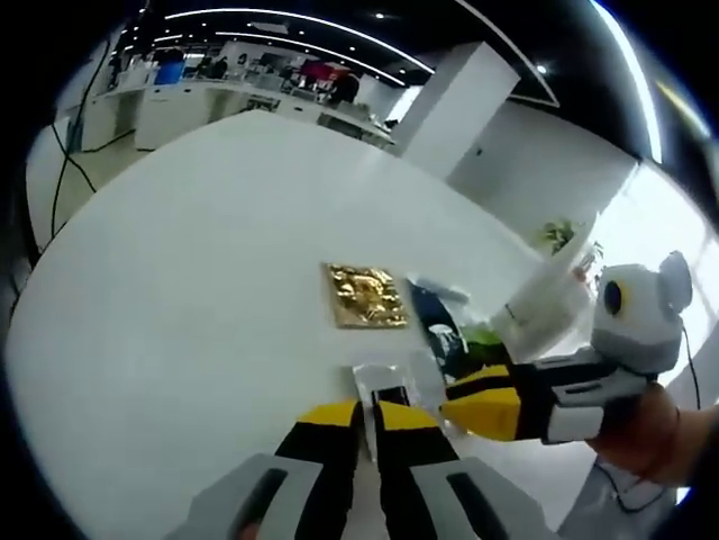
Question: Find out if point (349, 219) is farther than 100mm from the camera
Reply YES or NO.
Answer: YES

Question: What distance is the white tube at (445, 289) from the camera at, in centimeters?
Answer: 25.3cm

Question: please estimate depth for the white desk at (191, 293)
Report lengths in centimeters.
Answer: 11.7cm

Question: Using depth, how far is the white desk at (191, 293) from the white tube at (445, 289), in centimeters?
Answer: 23.7cm

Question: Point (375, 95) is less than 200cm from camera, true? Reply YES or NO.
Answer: NO

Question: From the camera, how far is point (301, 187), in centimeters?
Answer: 27.9cm

